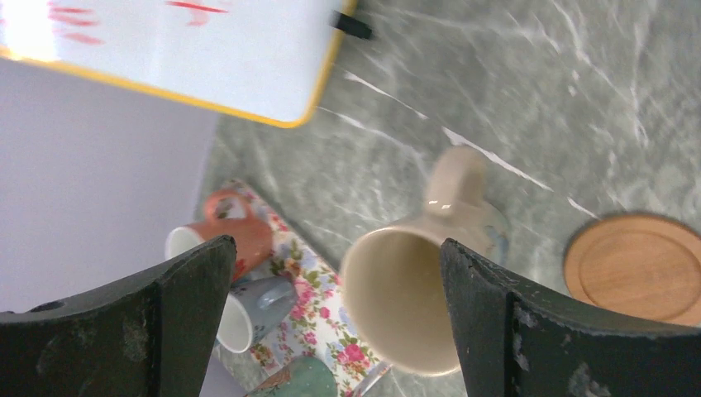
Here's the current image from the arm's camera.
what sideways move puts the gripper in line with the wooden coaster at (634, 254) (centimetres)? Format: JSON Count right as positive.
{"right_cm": 21.0}

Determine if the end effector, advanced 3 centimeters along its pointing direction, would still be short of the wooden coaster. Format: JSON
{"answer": true}

